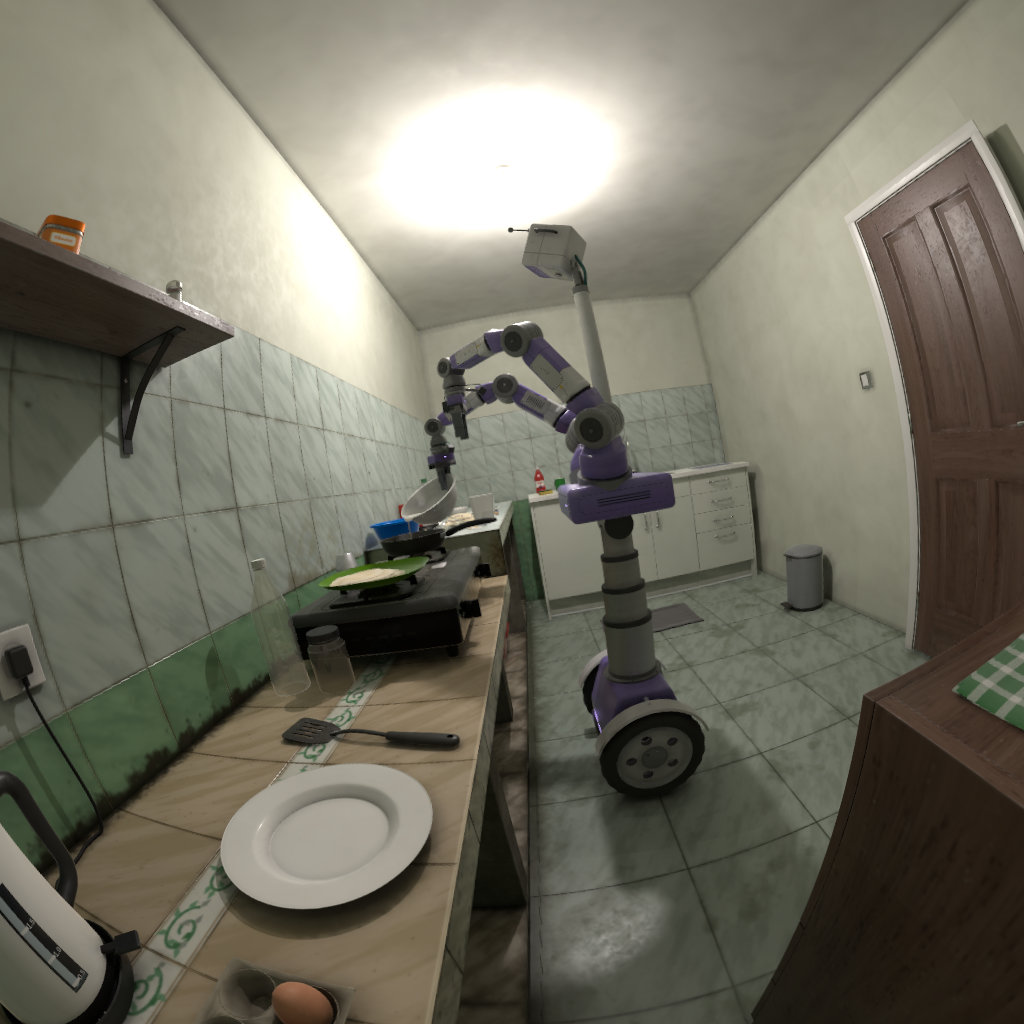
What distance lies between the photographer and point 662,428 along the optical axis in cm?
363.5

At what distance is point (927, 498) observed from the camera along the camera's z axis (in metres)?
1.306

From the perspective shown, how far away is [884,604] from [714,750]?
4.535 ft

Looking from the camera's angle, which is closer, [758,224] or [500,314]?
[758,224]

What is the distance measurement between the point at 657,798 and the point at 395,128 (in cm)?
255.7

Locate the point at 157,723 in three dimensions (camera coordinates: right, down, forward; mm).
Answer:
(-619, 369, 538)

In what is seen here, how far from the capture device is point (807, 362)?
2.150 meters

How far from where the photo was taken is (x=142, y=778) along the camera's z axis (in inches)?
17.95

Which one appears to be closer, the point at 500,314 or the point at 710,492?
the point at 710,492

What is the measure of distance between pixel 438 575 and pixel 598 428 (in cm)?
57.4

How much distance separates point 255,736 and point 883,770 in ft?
2.967

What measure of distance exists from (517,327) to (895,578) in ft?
7.177

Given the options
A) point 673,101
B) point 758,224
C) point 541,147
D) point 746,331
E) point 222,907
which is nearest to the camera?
point 222,907

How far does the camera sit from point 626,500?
45.97 inches

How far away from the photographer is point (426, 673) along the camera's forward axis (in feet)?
2.915

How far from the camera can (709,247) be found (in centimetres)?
257.8

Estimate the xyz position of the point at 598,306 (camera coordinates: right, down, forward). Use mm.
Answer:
(759, -1804, 3564)

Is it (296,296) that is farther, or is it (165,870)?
(296,296)

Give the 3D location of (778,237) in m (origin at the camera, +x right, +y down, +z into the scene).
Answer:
(1.632, -1.681, 2.011)

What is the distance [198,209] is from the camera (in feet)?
2.472

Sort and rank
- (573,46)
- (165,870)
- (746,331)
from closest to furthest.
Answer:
(165,870)
(573,46)
(746,331)

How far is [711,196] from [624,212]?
531 millimetres

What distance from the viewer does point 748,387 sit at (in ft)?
9.699
